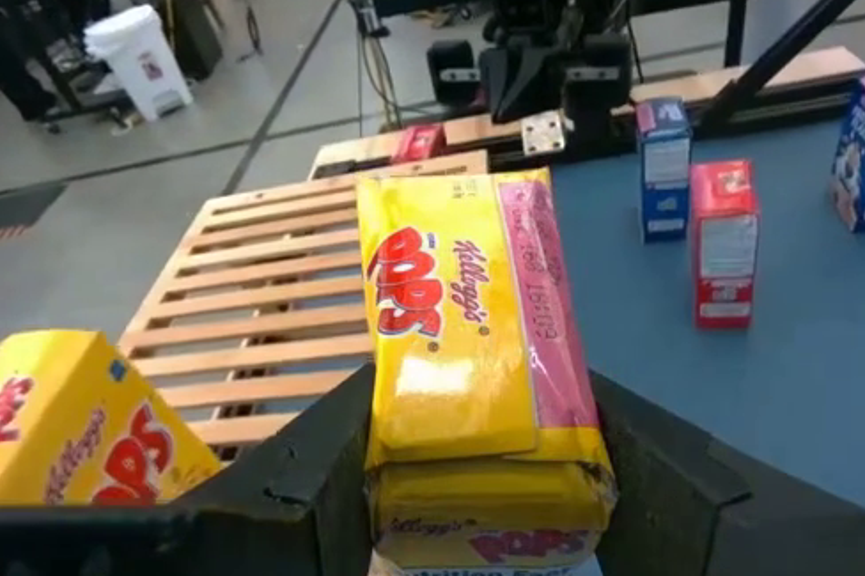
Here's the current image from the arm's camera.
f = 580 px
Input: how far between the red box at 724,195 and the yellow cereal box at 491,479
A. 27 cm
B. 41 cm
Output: B. 41 cm
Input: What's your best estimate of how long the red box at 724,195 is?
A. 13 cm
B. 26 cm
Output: A. 13 cm
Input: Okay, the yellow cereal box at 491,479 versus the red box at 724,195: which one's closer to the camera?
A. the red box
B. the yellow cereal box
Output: B. the yellow cereal box
